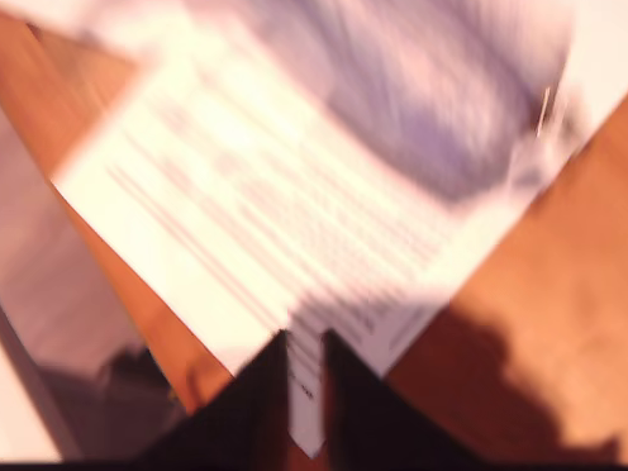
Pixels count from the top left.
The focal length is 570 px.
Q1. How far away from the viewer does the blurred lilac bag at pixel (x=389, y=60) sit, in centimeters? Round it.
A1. Approx. 30 cm.

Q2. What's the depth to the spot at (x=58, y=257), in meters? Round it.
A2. Approx. 0.32 m.

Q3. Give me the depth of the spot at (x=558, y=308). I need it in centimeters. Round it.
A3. Approx. 26 cm.

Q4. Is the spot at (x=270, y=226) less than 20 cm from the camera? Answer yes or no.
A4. No.

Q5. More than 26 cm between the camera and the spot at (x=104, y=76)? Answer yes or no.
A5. Yes.

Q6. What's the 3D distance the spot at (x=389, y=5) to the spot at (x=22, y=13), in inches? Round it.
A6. Approx. 9 in.

